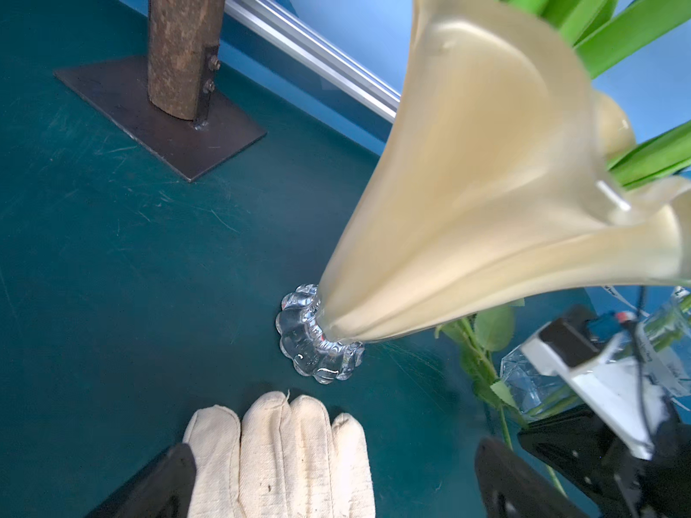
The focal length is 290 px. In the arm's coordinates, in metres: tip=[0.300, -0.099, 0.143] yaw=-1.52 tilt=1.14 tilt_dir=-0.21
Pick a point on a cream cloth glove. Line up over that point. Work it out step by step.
Cream cloth glove: at (286, 457)
Going straight down, the gripper lands at: (242, 463)
Gap right in the picture ≈ 0.028 m
Gap up in the picture ≈ 0.005 m
Picture right, in the arm's axes = (cos(yaw), sin(yaw)) = (cos(-1.52), sin(-1.52)) = (0.051, -0.999)
Picture up, in the arm's axes = (-sin(yaw), cos(yaw)) = (0.999, 0.051)
Move = gap right × picture right + gap up × picture up = 0.028 × (0.051, -0.999) + 0.005 × (0.999, 0.051) = (0.006, -0.028) m
Target = tip + move = (0.300, -0.099) + (0.006, -0.028) = (0.306, -0.127) m
Distance to move = √(0.006² + (-0.028)²) = 0.029 m
Lined up before moving (within 0.02 m)? 0.029 ≥ 0.02, so no
